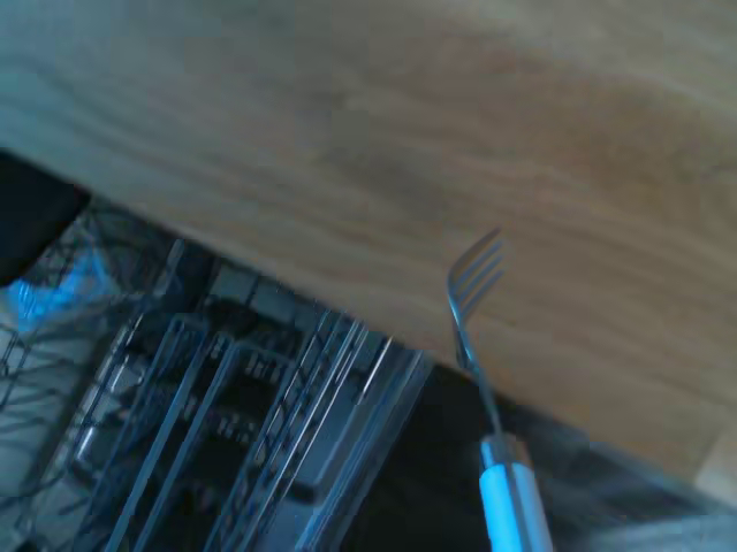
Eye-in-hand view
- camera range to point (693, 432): 27 cm
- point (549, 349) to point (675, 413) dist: 5 cm
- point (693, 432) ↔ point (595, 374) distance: 4 cm
